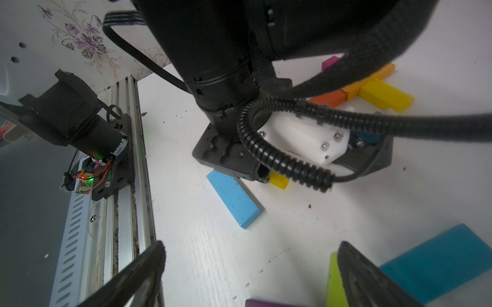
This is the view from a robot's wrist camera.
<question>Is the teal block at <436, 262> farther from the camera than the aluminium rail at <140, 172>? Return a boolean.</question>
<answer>False</answer>
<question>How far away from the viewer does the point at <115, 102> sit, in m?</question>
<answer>0.468 metres</answer>
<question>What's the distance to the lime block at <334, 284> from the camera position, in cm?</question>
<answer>14.9 centimetres</answer>
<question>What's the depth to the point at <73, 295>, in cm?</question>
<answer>21.1 centimetres</answer>
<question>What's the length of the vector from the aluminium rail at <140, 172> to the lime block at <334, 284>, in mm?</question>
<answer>311 millimetres</answer>
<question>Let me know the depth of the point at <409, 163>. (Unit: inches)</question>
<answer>7.8 inches</answer>
